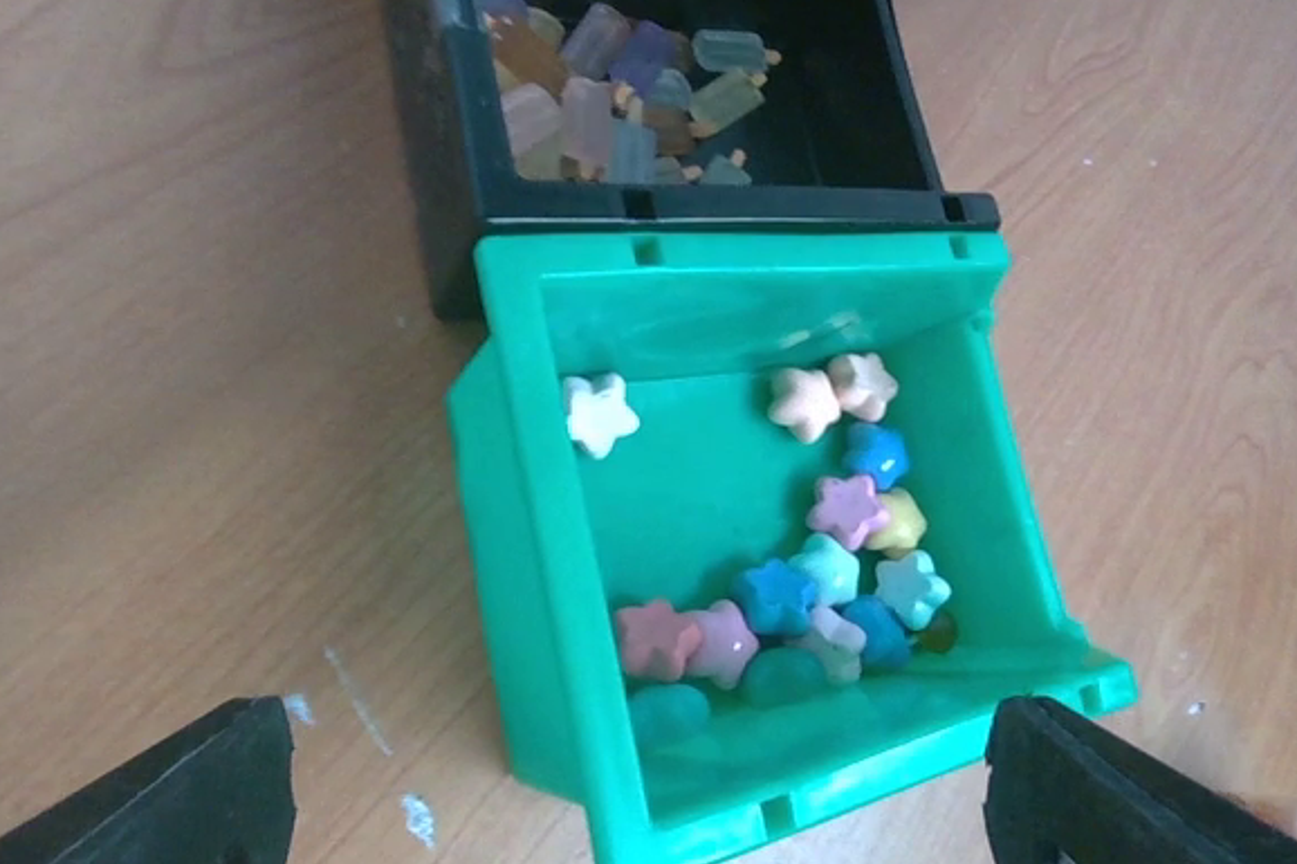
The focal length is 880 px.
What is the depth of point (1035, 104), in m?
0.379
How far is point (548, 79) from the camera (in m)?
0.259
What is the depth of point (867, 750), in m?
0.173
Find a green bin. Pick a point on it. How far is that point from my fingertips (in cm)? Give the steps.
Where the fingertips would meet: at (642, 753), depth ~ 9.5 cm
Green bin: at (701, 494), depth ~ 25.7 cm
Ahead = object depth - fingertip depth = 25.7 - 9.5 = 16.2 cm
Right of the fingertips ~ 1.8 cm
Down from the fingertips ~ -1.8 cm
Total distance = sqrt(ahead**2 + right**2 + down**2) = sqrt(16.2**2 + 1.8**2 + (-1.8)**2) = 16.4 cm
